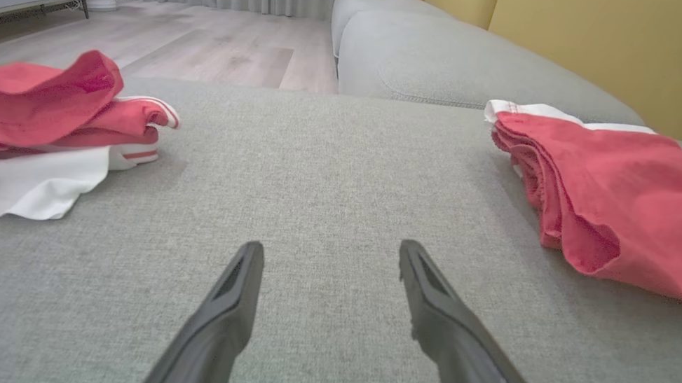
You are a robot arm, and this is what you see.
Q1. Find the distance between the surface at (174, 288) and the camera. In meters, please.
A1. 0.155m from the camera.

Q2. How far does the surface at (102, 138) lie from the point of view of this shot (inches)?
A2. The camera is 8.0in from the surface at (102, 138).

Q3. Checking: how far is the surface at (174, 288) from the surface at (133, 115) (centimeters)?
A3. It comes to 11.1cm.

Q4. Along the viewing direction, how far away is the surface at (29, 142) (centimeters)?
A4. The depth is 18.1cm.

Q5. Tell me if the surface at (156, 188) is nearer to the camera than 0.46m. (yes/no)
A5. yes

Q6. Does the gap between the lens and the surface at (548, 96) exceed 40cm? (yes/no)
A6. yes

